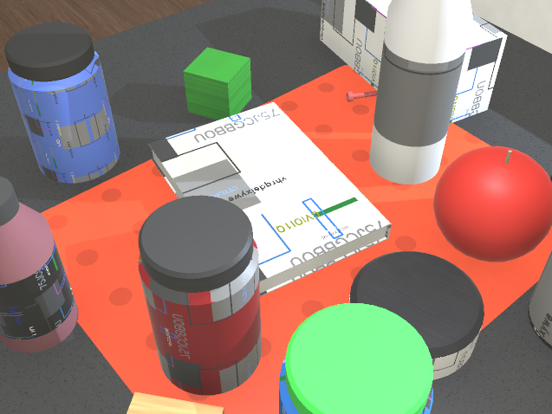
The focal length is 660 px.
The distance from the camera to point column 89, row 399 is 407 millimeters.
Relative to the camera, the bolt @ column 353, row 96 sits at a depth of 621 millimeters.
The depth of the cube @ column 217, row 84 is 579 millimeters.
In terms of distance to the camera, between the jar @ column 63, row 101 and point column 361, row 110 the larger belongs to point column 361, row 110.
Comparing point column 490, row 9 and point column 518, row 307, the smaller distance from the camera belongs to point column 518, row 307.
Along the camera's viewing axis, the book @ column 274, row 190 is 515 millimeters out.
